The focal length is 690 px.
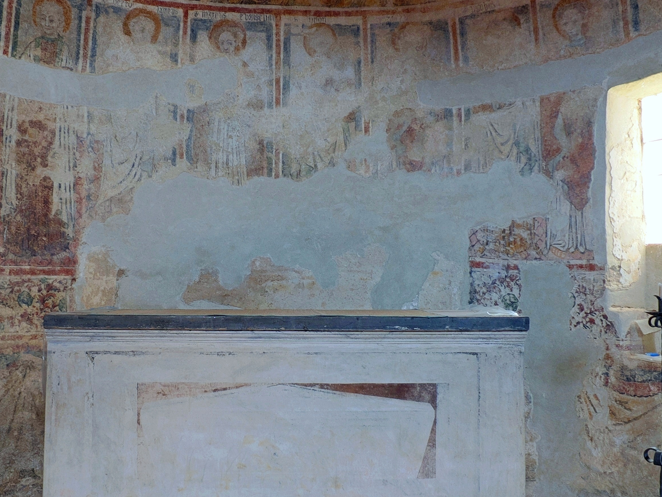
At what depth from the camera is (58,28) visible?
6.33m

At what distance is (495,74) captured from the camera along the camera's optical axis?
6.91m

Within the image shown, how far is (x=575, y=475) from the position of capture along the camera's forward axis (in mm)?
6285

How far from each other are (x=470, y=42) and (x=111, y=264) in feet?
13.7

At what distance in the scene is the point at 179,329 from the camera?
4010 millimetres

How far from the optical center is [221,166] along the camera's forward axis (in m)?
6.91

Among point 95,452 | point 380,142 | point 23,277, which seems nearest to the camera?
point 95,452

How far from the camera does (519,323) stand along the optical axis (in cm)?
424

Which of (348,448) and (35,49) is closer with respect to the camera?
(348,448)

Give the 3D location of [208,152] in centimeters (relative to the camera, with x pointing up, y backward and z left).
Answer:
(97, -689, 125)

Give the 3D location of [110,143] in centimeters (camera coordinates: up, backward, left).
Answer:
(103, -656, 215)

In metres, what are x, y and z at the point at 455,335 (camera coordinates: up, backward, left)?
(-0.53, -4.23, -0.75)

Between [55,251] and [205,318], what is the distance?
2.90 metres

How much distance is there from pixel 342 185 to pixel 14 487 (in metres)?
4.20

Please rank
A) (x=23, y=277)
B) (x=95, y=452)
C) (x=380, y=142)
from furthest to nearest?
(x=380, y=142), (x=23, y=277), (x=95, y=452)

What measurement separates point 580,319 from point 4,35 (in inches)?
228

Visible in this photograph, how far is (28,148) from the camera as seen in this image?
6121 mm

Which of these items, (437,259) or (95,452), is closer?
(95,452)

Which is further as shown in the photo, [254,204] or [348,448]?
[254,204]

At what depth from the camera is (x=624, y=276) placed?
6.26 meters

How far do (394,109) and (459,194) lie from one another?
1102mm

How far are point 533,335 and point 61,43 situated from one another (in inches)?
206

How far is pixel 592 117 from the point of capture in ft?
20.9
